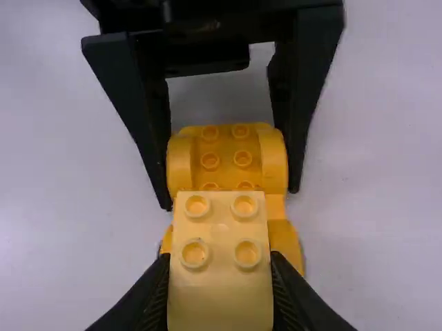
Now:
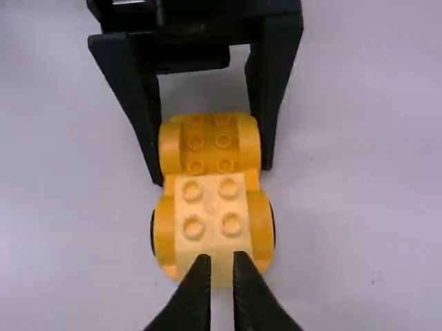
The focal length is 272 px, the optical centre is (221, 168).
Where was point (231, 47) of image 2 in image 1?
[251, 46]
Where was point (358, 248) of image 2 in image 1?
[403, 290]
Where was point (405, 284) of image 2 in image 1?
out of view
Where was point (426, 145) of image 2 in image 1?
out of view
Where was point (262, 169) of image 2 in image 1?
[289, 191]
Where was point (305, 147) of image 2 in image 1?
[337, 164]
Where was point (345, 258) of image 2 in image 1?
[389, 302]
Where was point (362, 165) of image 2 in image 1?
[405, 188]
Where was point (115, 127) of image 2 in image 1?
[122, 139]
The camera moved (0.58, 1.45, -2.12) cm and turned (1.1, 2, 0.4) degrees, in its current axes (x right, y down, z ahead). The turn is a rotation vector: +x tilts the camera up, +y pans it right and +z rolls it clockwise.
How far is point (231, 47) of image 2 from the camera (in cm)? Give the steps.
Match in image 1: (251, 46)
Lens distortion: small
Corrected for the turn = (251, 46) rotated by (-1.1, -2, -0.4) degrees = (240, 52)
Parallax in x = 240 - 231 = 9 px, too small to triangulate
Estimated depth ≈ 22.7 cm
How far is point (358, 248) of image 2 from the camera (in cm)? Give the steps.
Match in image 1: (403, 290)
Lens distortion: small
Corrected for the turn = (403, 290) rotated by (-1.1, -2, -0.4) degrees = (392, 292)
Parallax in y = 292 - 248 = 44 px
Pixels from centre = 292 - 168 = 124 px
Depth = (focal length · move down - pixels from centre · move ahead) / parallax = (272 · 1.45 - 124 · (-2.12)) / 44 = (394.4 - (-262.88)) / 44 = 657.28 / 44 = 14.9 cm
